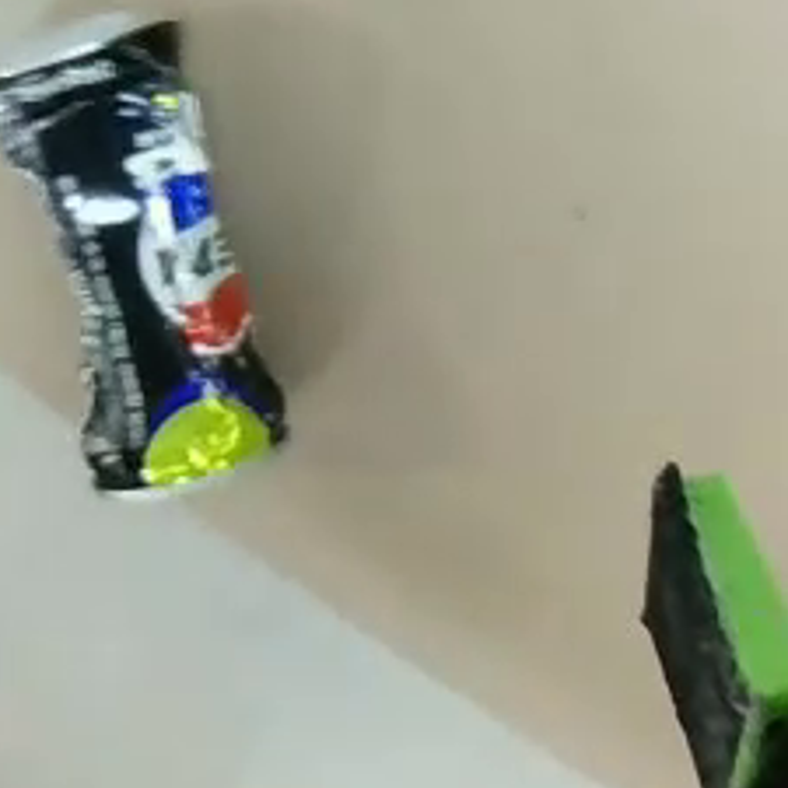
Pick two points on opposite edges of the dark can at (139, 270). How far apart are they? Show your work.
True span ~ 10.8 cm
Endpoints: (68, 29), (202, 482)
Span in pixels = sqrt((202 - 68)**2 + (482 - 29)**2) = 472 px
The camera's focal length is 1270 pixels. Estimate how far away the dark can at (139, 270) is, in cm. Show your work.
Distance = focal length * true span / span in pixels = 1270 * 10.8 / 472 = 29.1 cm
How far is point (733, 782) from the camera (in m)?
0.103
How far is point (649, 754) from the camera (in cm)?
32.1
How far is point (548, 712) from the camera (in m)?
0.328
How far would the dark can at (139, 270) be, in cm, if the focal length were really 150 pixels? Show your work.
Distance = focal length * true span / span in pixels = 150 * 10.8 / 472 = 3.4 cm
